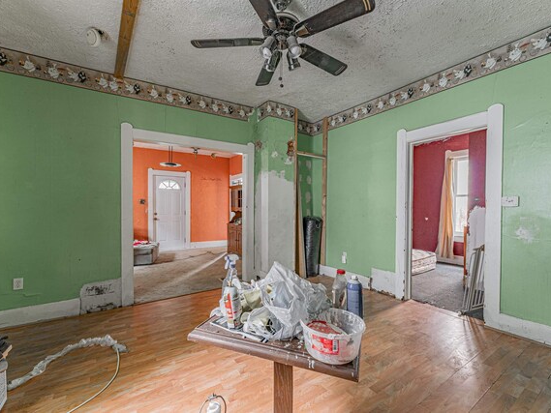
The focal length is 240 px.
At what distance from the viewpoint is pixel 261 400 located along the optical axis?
1.51m

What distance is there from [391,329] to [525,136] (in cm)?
216

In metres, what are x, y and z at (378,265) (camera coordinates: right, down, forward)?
(1.44, 0.83, 3.34)

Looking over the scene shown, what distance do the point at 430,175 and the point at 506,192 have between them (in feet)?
11.9

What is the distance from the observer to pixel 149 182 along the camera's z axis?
6668mm

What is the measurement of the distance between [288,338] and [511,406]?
1.58m

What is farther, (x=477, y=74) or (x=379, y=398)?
(x=477, y=74)

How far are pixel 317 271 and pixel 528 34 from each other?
3743 mm

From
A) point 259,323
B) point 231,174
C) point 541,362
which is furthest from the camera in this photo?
point 231,174

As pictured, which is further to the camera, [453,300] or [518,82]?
[453,300]

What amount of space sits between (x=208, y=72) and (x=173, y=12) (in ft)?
2.89

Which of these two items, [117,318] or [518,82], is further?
[117,318]

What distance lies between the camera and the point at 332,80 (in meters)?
2.95

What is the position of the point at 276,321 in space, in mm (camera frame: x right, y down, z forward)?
(7, 475, 1000)

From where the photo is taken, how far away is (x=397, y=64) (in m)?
2.57

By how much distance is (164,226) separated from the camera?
6.85 meters

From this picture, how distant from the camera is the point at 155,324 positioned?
2.52m

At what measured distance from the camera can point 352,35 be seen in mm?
2145

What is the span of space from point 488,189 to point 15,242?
4749 millimetres

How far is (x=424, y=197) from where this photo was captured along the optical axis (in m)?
5.59

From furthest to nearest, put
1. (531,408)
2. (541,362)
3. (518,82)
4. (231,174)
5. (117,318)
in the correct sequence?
1. (231,174)
2. (117,318)
3. (518,82)
4. (541,362)
5. (531,408)

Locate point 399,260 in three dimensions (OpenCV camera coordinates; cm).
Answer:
(160, 70, 306)

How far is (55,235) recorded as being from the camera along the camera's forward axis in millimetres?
2695
